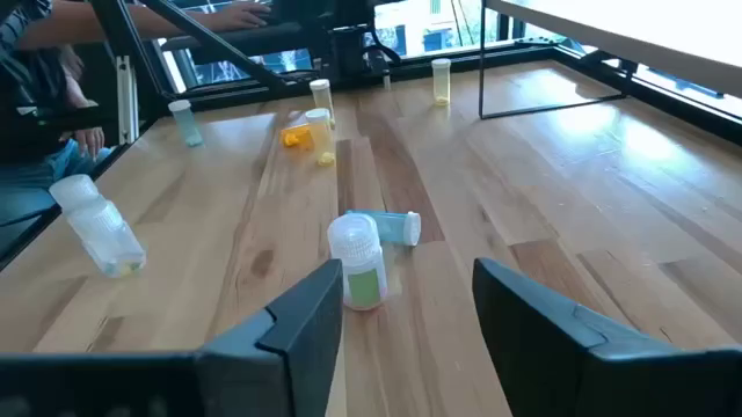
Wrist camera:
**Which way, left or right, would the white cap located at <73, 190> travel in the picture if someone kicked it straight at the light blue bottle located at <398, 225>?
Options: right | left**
right

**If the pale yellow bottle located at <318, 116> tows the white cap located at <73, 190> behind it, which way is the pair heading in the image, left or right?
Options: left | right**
right

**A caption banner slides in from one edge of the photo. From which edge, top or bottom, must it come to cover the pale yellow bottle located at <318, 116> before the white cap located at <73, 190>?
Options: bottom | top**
top

